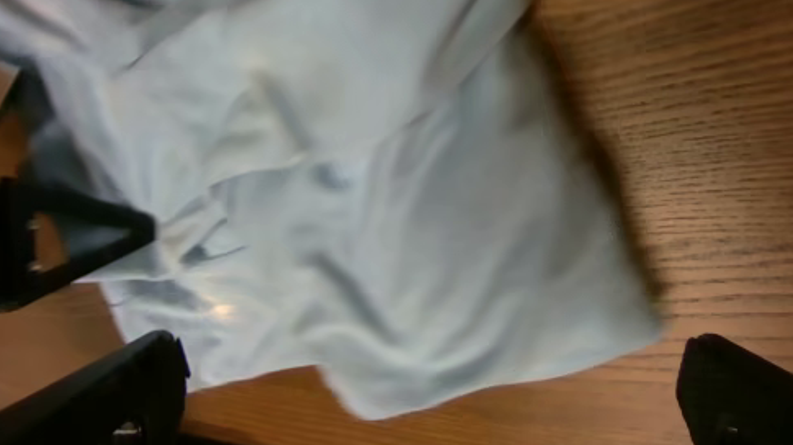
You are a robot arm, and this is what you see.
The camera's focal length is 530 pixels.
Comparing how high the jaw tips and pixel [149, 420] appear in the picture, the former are higher.
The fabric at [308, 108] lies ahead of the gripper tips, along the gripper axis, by 14.8 centimeters.
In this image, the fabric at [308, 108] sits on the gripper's left.
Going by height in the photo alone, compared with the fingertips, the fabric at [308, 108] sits higher.
